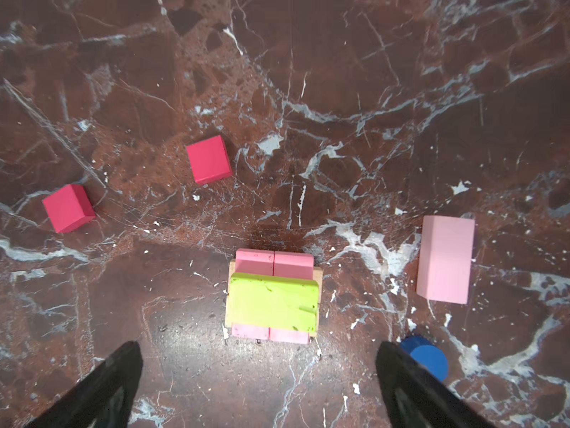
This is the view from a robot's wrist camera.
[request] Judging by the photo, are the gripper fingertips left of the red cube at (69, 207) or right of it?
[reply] right
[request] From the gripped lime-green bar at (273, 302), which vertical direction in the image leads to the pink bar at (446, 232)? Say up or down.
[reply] up
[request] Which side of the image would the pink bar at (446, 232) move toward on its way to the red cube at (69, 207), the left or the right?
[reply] left
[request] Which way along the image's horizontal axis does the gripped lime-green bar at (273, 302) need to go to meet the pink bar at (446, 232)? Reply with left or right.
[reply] right
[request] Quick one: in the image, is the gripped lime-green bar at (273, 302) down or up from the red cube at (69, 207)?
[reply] down
